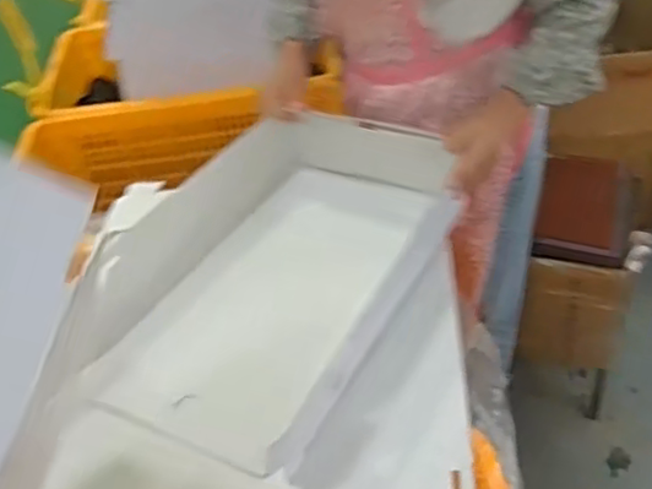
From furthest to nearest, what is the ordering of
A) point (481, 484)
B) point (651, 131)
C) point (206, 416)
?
point (651, 131) → point (206, 416) → point (481, 484)

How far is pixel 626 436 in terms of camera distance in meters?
1.736

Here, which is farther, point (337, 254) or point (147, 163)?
point (147, 163)

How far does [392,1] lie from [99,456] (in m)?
0.684

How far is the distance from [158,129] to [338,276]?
27.07 inches

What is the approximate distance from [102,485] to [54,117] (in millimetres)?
923

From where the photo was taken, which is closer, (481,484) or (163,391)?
(481,484)

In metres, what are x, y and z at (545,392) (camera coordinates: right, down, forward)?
(0.504, 0.340, 1.731)

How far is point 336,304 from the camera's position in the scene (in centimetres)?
100.3

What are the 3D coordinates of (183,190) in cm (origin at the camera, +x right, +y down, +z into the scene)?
(-20.3, -7.7, 109.4)

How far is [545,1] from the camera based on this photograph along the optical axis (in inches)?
41.27

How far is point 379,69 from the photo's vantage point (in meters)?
1.186

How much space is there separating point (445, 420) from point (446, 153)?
403mm

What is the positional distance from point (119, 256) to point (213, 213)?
190 mm

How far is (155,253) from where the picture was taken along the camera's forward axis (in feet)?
3.414

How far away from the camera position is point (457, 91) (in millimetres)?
1136

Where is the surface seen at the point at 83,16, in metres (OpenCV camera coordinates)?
(-0.579, -0.546, 1.839)

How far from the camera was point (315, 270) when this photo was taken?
3.473 ft

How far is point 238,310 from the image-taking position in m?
1.024

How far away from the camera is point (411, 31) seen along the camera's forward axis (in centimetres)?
105.7

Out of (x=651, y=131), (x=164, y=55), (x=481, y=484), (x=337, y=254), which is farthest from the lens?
(x=651, y=131)

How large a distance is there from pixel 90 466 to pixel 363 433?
291 millimetres
